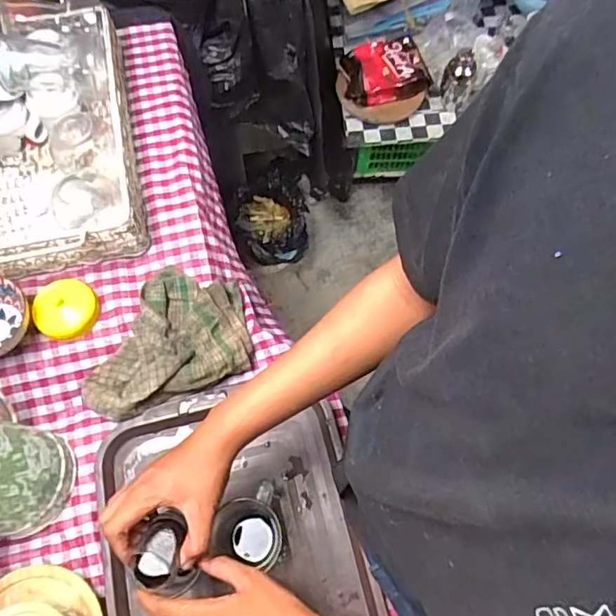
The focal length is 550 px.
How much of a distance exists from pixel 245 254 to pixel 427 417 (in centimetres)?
118.9

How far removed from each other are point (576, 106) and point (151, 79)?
82.0cm

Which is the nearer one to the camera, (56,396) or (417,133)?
(56,396)

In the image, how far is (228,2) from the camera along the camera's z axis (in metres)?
1.06

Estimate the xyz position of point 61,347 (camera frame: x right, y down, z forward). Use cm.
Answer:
(-32.8, 5.3, 73.0)

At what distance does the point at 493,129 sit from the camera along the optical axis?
28.1cm

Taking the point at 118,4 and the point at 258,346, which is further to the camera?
the point at 118,4

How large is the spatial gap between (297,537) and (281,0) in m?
0.92

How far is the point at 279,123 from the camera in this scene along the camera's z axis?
4.239 feet

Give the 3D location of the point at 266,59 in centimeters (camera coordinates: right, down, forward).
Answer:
(-8.4, -50.7, 112.0)

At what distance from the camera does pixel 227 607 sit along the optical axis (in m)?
0.47

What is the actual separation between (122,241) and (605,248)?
647mm

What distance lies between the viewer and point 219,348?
0.72 m

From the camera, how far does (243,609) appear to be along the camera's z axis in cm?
46.5

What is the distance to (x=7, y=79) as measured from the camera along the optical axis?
0.79 metres

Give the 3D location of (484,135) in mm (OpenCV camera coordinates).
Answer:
(93, -91, 288)

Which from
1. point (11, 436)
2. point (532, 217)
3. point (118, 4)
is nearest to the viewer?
point (532, 217)

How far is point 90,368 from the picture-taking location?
2.401ft

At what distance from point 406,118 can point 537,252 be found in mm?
1191

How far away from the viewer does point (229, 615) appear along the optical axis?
46.0 cm

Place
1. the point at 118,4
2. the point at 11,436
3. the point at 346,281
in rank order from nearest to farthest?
the point at 11,436 < the point at 118,4 < the point at 346,281

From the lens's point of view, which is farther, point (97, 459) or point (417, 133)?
point (417, 133)

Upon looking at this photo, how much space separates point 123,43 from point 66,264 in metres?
0.43
